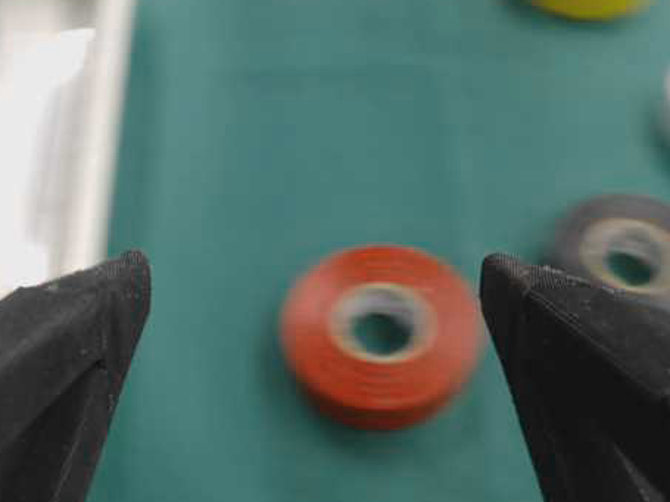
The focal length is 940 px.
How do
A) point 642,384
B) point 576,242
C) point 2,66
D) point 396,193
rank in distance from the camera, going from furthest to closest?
point 2,66 > point 396,193 > point 576,242 > point 642,384

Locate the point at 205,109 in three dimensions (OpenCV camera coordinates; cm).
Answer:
(-6.3, -6.9, 45.4)

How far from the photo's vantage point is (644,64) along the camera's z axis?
48.1 cm

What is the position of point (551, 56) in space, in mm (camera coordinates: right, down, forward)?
(111, -100, 483)

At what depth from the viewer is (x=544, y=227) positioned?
0.416 meters

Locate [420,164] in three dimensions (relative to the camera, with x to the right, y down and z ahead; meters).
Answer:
(0.040, -0.040, 0.437)

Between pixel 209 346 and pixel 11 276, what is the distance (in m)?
0.093

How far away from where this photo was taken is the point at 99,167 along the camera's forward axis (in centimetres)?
38.1

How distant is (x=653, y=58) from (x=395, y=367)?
0.786ft

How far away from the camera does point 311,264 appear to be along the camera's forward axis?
40.1cm

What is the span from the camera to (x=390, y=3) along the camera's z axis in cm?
50.5

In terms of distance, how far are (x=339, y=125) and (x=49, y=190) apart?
13.9 centimetres

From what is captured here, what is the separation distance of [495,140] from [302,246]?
111mm

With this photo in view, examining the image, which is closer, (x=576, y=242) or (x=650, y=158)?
(x=576, y=242)

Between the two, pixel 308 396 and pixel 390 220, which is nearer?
pixel 308 396

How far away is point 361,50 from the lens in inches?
18.97

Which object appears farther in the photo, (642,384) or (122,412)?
(122,412)

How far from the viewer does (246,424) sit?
35.6 cm

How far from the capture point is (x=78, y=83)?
0.462 metres

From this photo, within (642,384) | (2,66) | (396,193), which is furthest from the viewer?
(2,66)

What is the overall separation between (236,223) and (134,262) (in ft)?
0.848

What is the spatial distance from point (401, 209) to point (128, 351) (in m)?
0.276

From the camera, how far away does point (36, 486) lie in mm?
128
